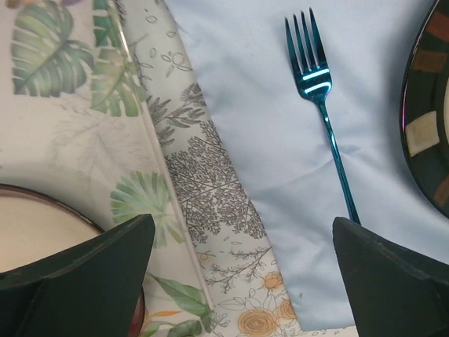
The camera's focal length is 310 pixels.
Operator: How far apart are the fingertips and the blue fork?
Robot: 11.9 cm
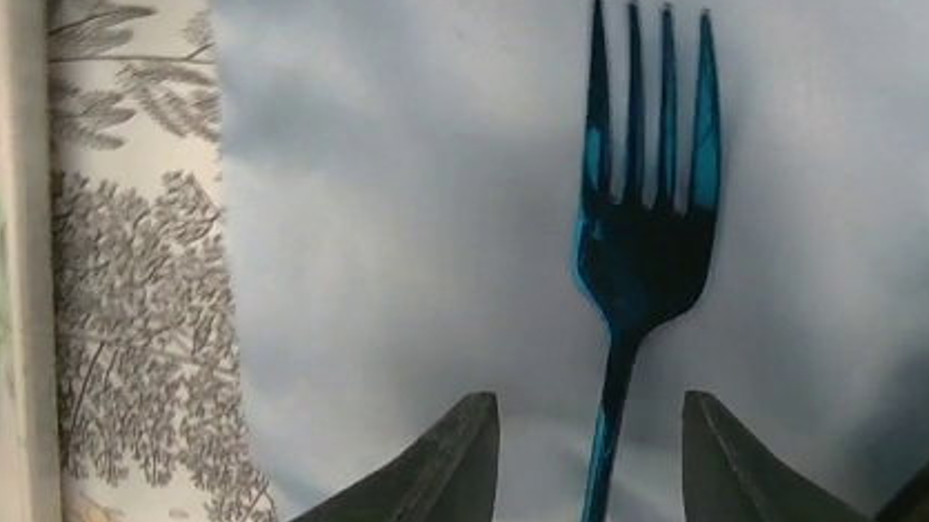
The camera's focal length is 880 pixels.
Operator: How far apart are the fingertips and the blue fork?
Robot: 3.1 cm
